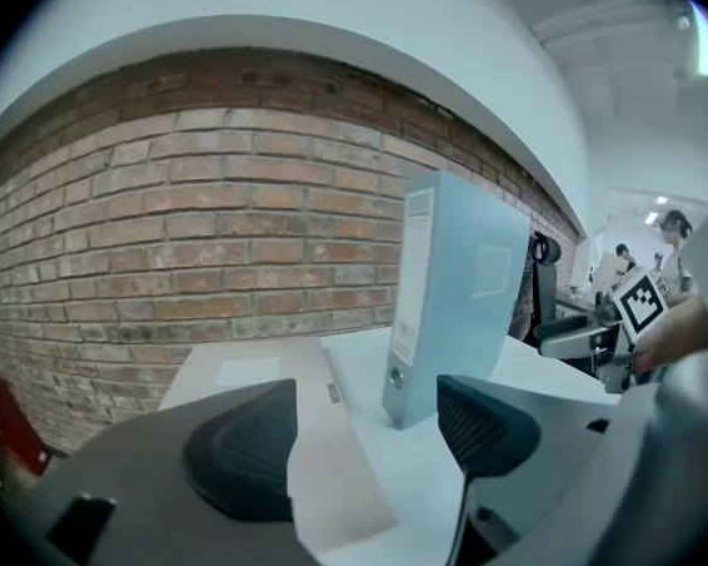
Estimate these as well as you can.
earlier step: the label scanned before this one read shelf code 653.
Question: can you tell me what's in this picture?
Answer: a gripper with dark finger pads reaches over a white table holding an upright file and a flat pale item, with a brick wall behind and people off to the right.

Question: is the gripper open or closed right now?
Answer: the gripper is open, with a gap between its two fingers.

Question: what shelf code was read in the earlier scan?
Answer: the shelf code was 653.

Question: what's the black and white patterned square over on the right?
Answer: a fiducial marker tag

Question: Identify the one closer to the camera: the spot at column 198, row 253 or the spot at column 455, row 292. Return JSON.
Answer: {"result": "spot at column 455, row 292"}

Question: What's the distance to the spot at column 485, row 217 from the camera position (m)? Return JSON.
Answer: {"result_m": 0.183}

